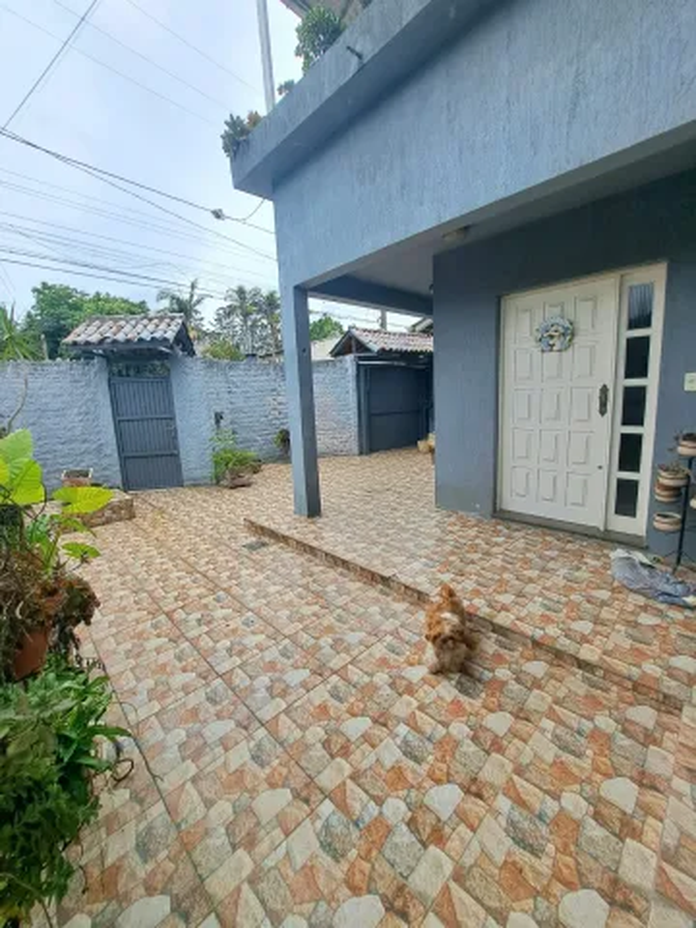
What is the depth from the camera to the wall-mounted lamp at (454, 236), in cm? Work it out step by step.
Edges: (442, 237), (469, 227)
Actual size across the view: about 27.0 cm
Size in the image = sqrt((469 - 442)^2 + (237 - 227)^2) = 29 px
Focal length: about 380 px
Distance from the camera = focal length * actual size / size in the image = 380 * 27.0 / 29 = 353.8 cm
